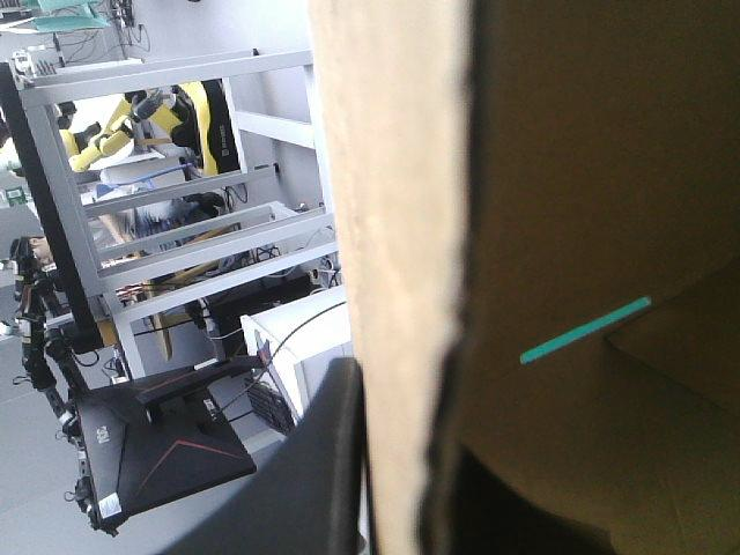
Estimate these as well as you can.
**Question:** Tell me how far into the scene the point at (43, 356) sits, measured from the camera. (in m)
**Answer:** approximately 1.809 m

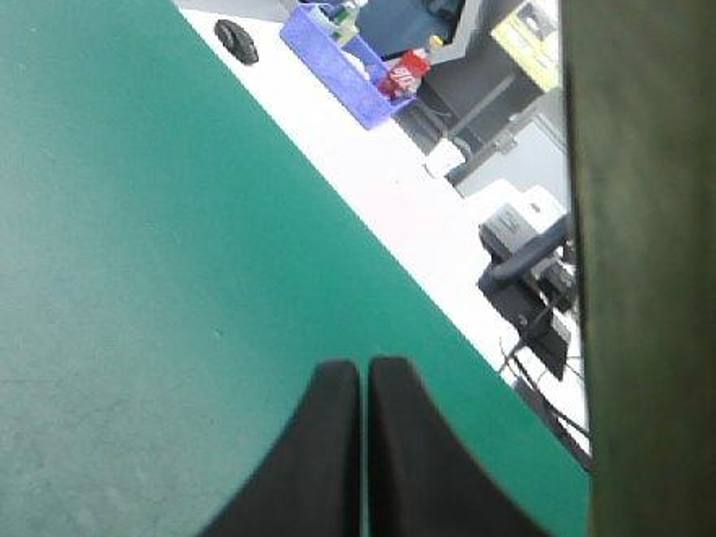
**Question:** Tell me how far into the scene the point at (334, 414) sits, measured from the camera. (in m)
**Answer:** approximately 0.098 m

